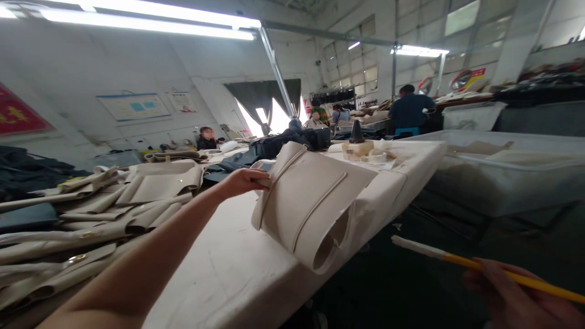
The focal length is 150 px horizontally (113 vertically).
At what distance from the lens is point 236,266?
30.5 cm

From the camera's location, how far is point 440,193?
34.41 inches

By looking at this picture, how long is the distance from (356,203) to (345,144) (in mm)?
446

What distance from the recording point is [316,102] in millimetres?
3076

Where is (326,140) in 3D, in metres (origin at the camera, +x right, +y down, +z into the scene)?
(0.236, -0.258, 1.116)

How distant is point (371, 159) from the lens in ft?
2.190

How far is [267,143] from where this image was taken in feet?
3.438

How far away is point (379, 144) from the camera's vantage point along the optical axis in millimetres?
810

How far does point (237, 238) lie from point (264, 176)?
0.242 m

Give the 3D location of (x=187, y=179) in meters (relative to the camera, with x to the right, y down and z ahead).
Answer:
(-0.606, 0.103, 0.818)

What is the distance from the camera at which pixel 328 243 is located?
0.263 metres

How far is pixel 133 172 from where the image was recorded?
0.868 metres

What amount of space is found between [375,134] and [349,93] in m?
8.687

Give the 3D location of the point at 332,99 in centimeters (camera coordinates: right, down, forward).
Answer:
(176.2, -422.1, 695.4)

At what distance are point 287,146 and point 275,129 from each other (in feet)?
24.728

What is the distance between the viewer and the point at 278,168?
335 mm
